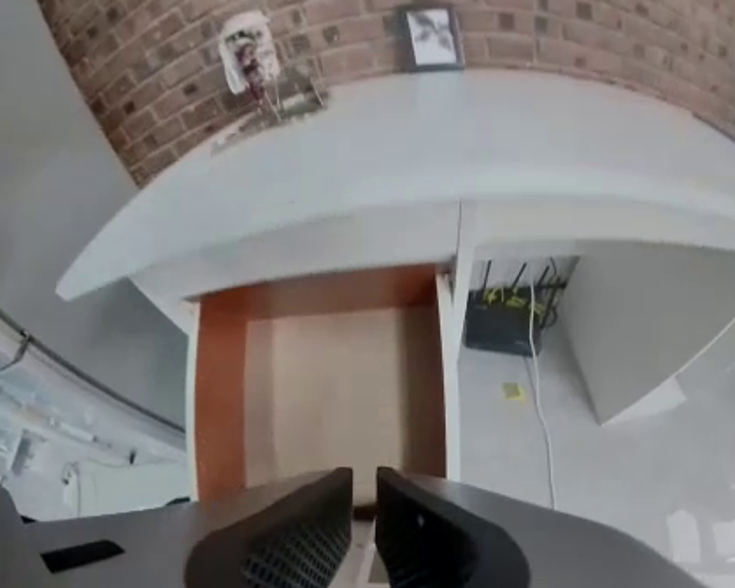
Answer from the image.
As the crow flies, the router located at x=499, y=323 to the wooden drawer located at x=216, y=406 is 82 cm.
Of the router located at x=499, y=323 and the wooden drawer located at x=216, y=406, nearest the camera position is the wooden drawer.
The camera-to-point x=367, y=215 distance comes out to 18 cm.
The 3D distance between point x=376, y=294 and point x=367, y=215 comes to 13 cm.
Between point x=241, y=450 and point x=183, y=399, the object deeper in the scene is point x=183, y=399.
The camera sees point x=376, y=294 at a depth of 30 cm.
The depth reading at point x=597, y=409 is 61 cm.
